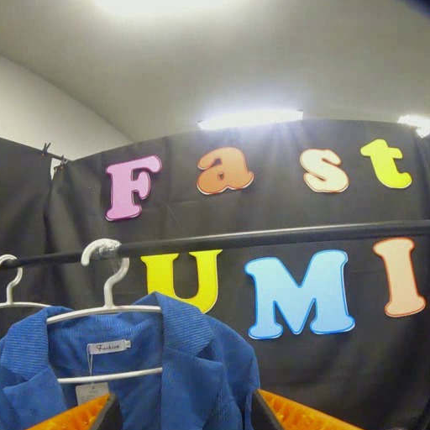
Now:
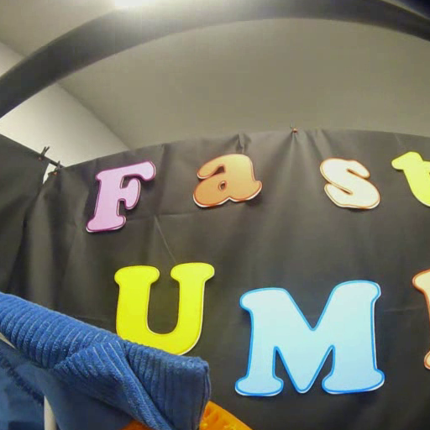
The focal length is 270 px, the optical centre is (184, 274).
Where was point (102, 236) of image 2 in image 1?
[122, 223]
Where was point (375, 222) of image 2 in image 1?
[344, 203]
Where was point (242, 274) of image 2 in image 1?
[243, 248]
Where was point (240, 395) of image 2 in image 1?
[253, 339]
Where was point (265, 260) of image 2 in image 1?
[260, 236]
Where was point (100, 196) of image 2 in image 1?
[114, 189]
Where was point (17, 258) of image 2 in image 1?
[46, 248]
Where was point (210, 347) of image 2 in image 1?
[226, 304]
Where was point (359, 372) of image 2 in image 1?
[336, 317]
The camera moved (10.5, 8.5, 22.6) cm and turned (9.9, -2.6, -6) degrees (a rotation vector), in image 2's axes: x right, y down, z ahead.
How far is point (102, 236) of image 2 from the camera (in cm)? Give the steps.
Match in image 1: (122, 223)
Lens distortion: too large to triangulate
Estimated depth ≈ 96.6 cm
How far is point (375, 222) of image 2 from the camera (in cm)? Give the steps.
Match in image 1: (344, 203)
Lens distortion: too large to triangulate
Estimated depth ≈ 60.1 cm
